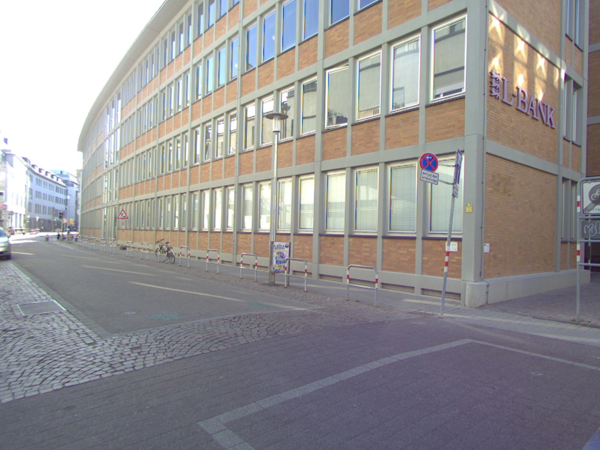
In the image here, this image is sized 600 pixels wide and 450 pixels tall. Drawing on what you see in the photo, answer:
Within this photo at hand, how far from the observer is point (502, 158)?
10105 mm

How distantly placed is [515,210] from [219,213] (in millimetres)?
12260

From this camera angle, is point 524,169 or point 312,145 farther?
point 312,145

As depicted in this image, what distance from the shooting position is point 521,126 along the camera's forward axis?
10737 millimetres

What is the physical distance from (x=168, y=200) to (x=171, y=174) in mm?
1766

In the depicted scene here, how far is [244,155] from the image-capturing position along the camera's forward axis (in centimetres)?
1668

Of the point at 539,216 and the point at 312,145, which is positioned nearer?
the point at 539,216

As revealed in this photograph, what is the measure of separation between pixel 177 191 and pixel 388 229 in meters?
14.5

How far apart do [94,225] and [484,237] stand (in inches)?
1704

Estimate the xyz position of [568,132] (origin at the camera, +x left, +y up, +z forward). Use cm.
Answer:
(-881, 293, 1347)

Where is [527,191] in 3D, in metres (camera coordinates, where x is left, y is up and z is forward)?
(-6.16, 0.87, 11.07)

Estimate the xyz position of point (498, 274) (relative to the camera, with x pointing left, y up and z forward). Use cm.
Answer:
(-484, -117, 993)

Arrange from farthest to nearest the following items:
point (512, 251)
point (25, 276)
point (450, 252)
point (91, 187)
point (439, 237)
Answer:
1. point (91, 187)
2. point (25, 276)
3. point (512, 251)
4. point (439, 237)
5. point (450, 252)

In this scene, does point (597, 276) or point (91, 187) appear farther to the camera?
point (91, 187)

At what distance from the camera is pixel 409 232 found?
10.6m

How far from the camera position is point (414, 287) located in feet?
34.3

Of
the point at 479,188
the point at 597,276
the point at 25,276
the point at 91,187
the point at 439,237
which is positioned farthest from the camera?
the point at 91,187

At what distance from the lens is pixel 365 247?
1163 cm

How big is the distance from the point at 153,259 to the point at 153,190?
23.7ft

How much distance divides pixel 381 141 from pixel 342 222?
271cm

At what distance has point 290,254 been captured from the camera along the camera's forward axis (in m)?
11.9

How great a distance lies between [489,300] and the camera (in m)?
9.10

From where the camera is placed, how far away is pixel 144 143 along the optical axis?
27201 millimetres
